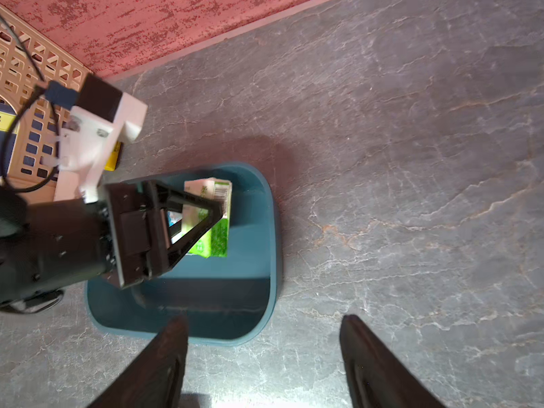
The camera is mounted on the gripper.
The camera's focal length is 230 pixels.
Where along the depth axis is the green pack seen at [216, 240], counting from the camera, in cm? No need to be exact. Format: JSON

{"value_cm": 22}

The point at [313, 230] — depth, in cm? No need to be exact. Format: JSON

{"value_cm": 26}

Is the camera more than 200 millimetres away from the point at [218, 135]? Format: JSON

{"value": true}

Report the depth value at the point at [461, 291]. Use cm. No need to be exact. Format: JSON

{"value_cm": 22}

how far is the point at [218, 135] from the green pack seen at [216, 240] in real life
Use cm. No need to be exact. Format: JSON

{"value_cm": 17}

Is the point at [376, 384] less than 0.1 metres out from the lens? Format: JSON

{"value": true}

